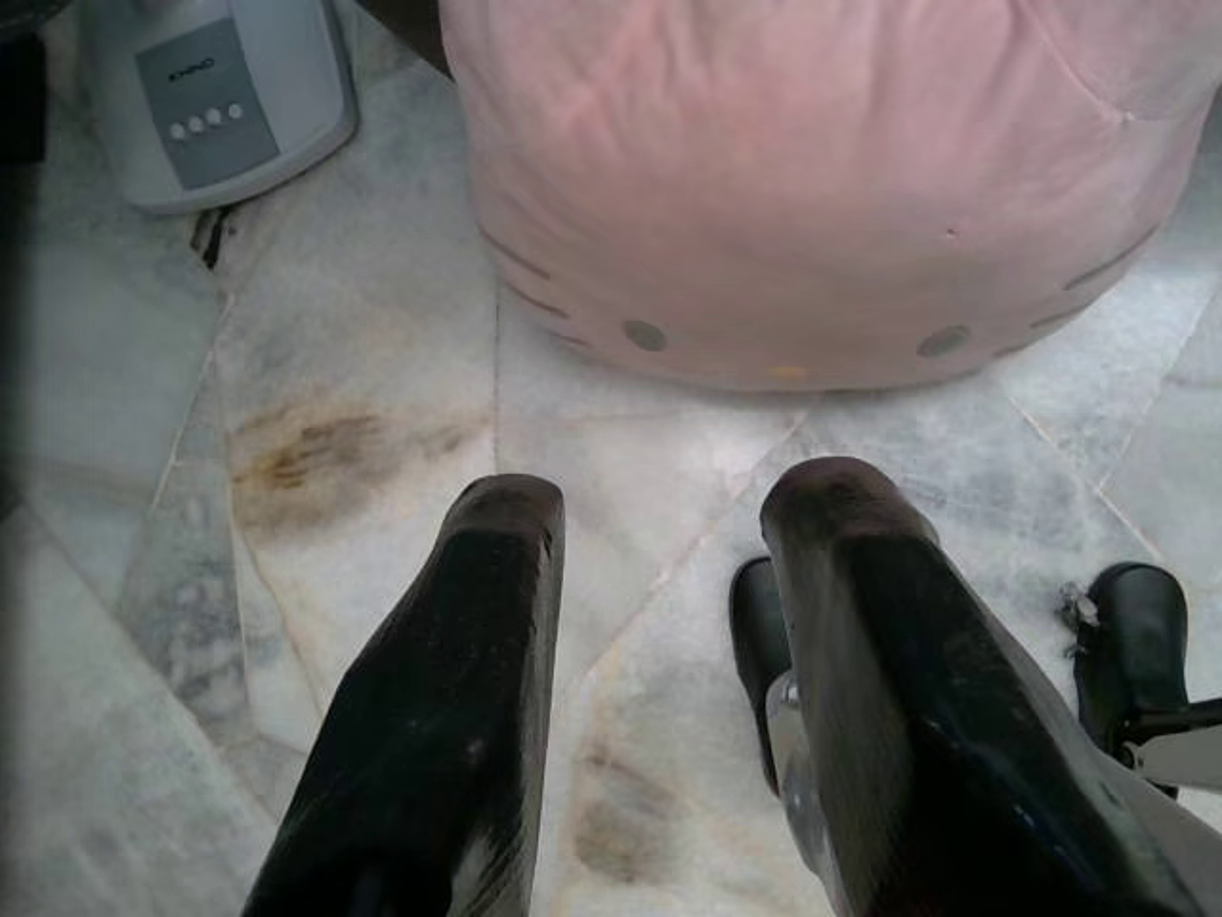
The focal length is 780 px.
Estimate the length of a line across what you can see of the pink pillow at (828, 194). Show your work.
Actual size ≈ 38.2 cm
Edges: (476, 194), (1177, 194)
Size in pixels = 1177 − 476 = 701 px
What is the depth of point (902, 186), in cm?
35.6
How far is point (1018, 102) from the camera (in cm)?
32.9
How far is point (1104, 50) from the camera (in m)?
0.317
